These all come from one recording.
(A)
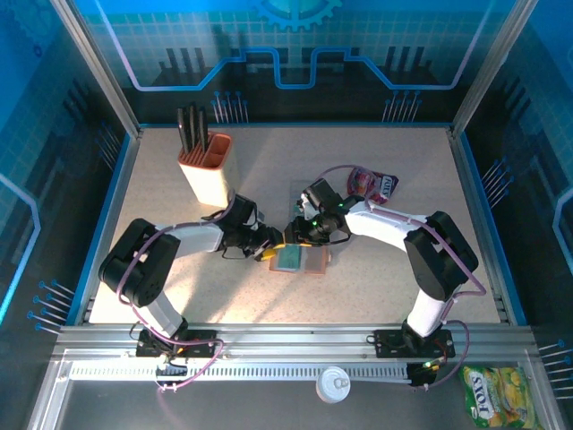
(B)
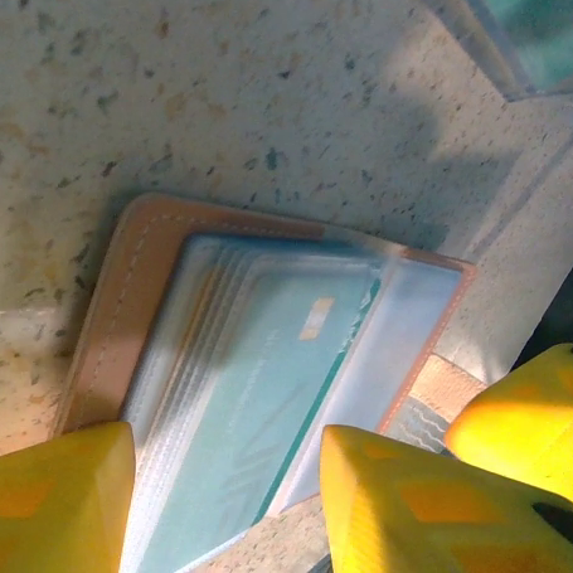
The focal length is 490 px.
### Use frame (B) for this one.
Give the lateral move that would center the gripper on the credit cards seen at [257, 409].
0.7cm to the right

